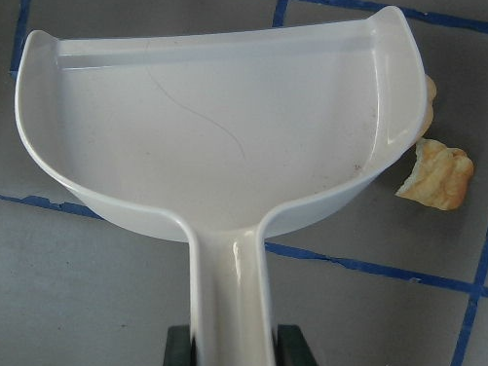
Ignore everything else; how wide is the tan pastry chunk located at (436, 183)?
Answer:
around 2 in
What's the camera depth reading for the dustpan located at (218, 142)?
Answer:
around 9 in
